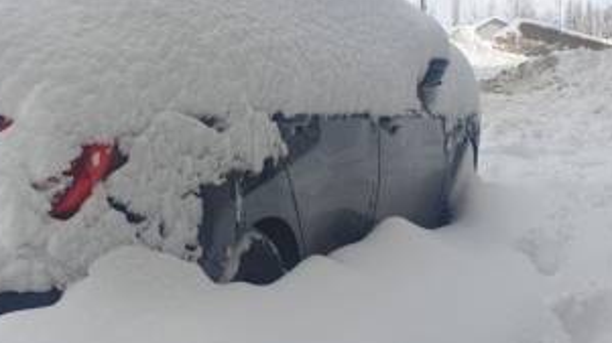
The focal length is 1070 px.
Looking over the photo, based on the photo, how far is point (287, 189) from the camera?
117 inches

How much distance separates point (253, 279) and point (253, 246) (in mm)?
86

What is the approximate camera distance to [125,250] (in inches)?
91.7

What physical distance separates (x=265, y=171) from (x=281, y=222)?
205 millimetres

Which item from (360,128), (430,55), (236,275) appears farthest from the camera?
(430,55)

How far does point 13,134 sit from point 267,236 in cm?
97

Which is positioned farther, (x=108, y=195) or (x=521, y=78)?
(x=521, y=78)

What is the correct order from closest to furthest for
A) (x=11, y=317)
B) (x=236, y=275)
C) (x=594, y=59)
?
1. (x=11, y=317)
2. (x=236, y=275)
3. (x=594, y=59)

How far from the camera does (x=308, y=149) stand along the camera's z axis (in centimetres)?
311

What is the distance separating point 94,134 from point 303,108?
37.5 inches

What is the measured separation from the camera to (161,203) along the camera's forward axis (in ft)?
7.97

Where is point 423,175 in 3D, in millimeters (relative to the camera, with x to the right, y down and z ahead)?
(452, 18, 4255)

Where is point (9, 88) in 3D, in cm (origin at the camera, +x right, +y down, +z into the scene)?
(-61, -17, 215)

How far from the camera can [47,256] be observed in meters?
2.18

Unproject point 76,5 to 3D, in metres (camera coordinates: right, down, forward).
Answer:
(-0.50, -0.37, 2.33)

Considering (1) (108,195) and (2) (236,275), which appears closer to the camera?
(1) (108,195)

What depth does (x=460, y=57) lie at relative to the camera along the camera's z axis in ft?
17.1

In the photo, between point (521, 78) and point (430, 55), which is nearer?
point (430, 55)

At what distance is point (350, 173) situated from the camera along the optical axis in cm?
346

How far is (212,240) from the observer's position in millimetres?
2601

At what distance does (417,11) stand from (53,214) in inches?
107

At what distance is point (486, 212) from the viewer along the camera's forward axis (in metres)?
4.86

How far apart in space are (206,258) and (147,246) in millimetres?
217
